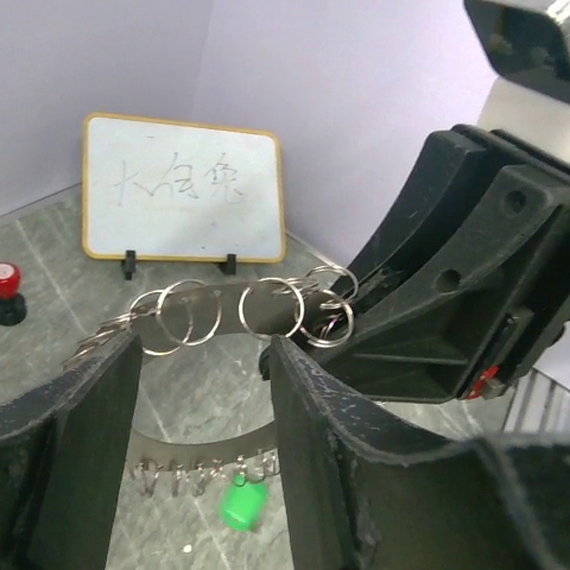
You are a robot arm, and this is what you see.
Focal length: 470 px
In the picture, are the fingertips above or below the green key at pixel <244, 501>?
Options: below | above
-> above
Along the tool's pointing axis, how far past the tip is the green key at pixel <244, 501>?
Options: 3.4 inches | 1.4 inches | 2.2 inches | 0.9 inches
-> 2.2 inches
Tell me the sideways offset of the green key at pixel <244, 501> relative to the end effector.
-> right 0.7 inches
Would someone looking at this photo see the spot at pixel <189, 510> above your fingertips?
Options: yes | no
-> no
